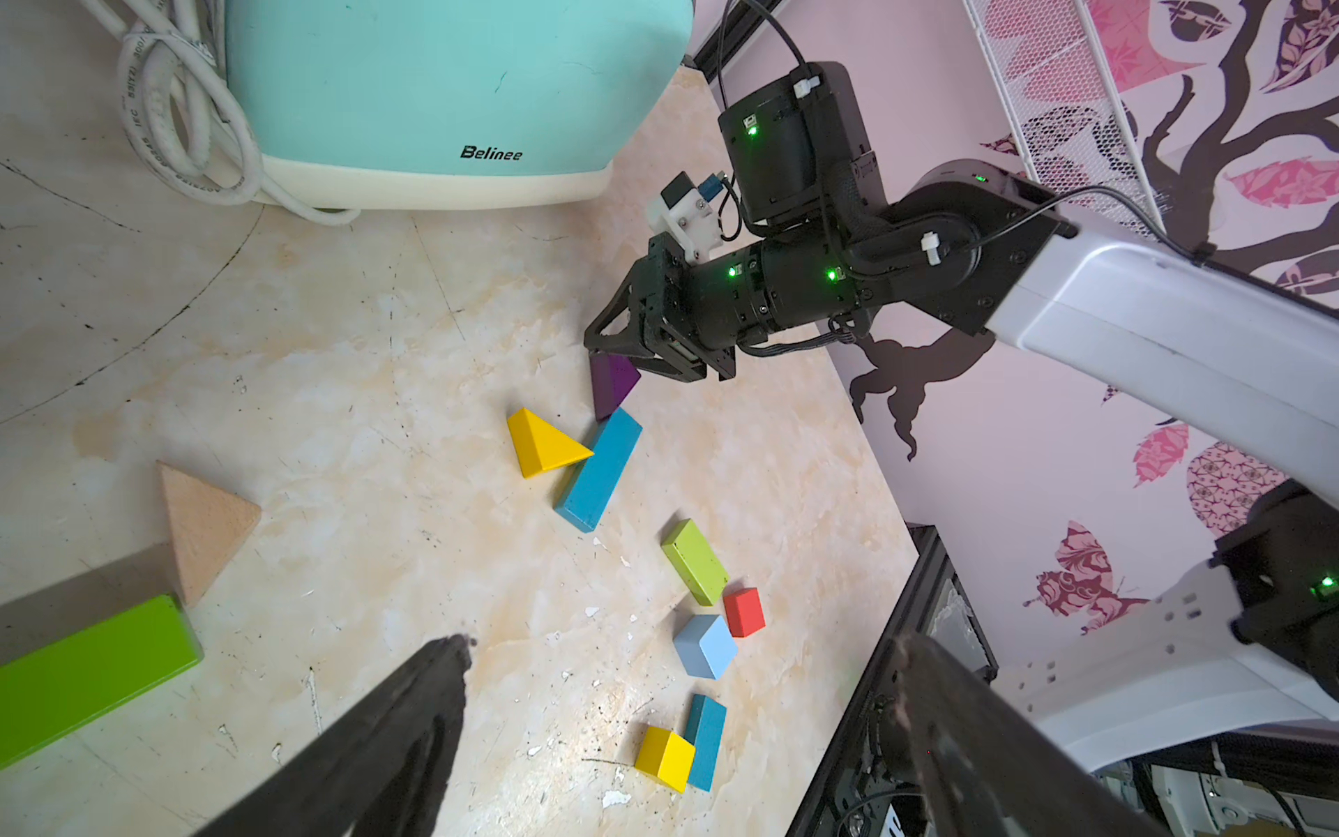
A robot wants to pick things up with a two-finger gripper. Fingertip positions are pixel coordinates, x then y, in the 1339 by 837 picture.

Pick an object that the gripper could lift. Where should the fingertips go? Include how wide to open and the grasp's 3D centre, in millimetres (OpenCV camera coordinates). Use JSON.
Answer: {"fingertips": [[667, 592], [707, 528]], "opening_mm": 69, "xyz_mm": [12, 121, 386]}

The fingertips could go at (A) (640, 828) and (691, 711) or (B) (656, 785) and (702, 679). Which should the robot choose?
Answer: A

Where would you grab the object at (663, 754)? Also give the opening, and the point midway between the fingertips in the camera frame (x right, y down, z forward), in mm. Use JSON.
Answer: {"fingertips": [[643, 819], [677, 704]], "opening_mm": 64, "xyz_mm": [-8, 227, 317]}

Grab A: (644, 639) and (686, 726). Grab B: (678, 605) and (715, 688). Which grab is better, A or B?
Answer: B

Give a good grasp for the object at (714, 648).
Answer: [[682, 598], [712, 693]]

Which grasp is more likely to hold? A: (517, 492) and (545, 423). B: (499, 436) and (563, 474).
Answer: A

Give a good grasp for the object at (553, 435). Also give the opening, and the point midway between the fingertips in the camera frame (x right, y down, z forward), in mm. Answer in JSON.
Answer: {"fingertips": [[511, 505], [550, 412]], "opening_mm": 69, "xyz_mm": [-97, 35, 318]}

